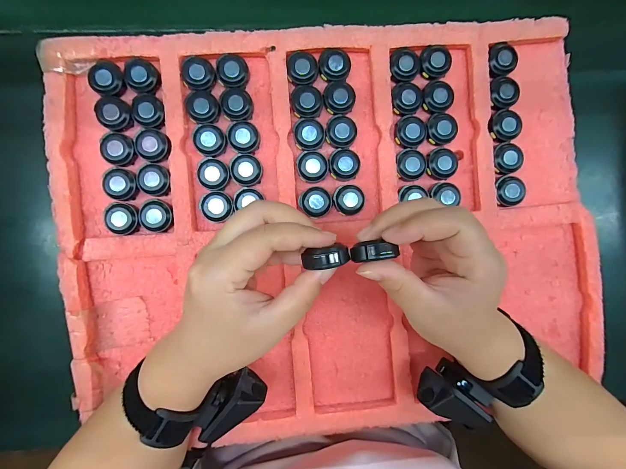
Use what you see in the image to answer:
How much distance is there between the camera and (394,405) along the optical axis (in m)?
0.295

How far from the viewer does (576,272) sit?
0.306m

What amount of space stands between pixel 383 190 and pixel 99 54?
28.6cm

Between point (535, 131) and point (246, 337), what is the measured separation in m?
0.338

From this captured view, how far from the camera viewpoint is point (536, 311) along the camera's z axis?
1.013 ft

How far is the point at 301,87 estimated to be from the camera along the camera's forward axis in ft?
0.939

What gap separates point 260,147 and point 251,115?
0.100 feet

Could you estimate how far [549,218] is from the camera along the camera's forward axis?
0.981ft

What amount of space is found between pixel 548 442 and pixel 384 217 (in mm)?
243

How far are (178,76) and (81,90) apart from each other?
0.095m

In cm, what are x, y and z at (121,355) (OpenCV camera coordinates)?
(-18.1, 11.4, 28.6)

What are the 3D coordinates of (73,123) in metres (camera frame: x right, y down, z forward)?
(-0.219, -0.102, 0.277)

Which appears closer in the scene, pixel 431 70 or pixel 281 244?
pixel 281 244

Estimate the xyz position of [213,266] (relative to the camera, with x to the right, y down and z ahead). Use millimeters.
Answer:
(-54, 18, 165)

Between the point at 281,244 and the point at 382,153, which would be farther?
the point at 382,153

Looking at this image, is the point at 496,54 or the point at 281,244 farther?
the point at 496,54

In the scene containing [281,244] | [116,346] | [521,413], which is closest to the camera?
[281,244]

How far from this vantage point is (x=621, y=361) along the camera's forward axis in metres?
0.373

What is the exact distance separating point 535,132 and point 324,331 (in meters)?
0.293

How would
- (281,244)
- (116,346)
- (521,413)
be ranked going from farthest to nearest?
(116,346), (521,413), (281,244)

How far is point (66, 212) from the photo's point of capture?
27.0 cm

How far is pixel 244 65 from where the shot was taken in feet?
0.922

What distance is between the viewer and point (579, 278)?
30.5 centimetres
